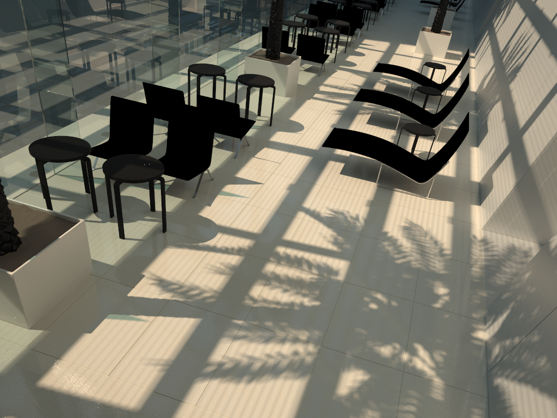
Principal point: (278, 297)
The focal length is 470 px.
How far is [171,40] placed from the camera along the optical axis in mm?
7902

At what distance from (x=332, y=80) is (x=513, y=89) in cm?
454

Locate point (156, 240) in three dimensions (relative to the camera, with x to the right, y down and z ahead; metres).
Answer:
(-1.47, -0.68, 5.73)

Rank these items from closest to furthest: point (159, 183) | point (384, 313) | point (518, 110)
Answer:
point (384, 313)
point (159, 183)
point (518, 110)

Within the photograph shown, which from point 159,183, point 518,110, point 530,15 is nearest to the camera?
point 159,183

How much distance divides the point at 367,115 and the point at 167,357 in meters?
7.95

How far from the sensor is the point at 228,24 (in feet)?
33.4

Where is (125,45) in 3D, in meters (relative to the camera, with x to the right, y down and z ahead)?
(-2.37, -3.90, 7.35)

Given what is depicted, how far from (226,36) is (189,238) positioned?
668 cm

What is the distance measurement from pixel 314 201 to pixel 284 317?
2.64 m

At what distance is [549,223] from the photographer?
657 centimetres

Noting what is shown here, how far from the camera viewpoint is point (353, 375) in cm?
444

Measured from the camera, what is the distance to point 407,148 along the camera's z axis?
9.01 metres

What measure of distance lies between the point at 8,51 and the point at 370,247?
482 cm

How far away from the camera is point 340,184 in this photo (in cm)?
749

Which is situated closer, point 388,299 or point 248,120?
point 388,299

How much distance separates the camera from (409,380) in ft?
14.7

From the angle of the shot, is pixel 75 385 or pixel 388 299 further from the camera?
pixel 388 299

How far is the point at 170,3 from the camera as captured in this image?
757 centimetres

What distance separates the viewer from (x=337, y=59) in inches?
542

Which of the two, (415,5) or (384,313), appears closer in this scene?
(384,313)

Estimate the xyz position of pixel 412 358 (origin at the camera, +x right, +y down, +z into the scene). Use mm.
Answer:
(1330, 611, 4704)

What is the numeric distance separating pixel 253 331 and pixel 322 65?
9761 millimetres
